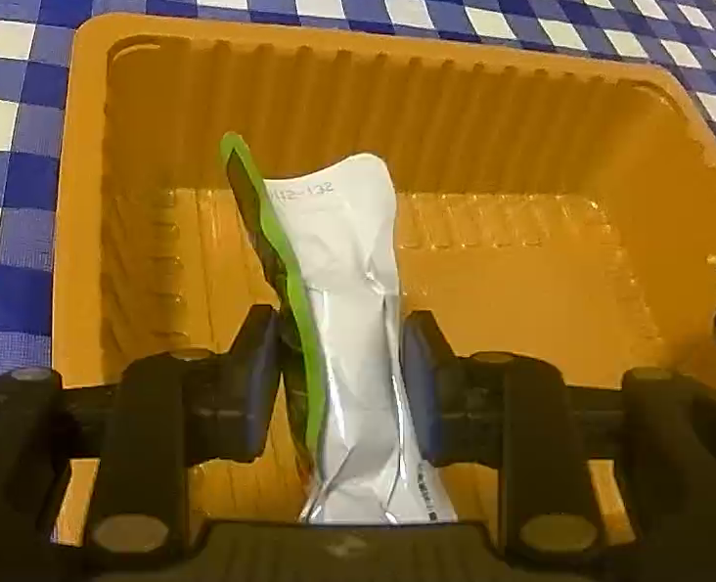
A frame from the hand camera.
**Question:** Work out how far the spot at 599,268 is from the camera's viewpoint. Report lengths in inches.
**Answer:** Looks like 12.8 in.

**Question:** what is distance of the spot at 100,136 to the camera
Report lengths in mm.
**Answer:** It's 206 mm away.

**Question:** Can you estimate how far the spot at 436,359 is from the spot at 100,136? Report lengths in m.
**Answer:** approx 0.140 m

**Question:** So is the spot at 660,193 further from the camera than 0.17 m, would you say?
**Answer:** yes

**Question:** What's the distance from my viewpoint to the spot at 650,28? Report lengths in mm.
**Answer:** Depth: 478 mm.

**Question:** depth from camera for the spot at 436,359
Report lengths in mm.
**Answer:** Depth: 116 mm.

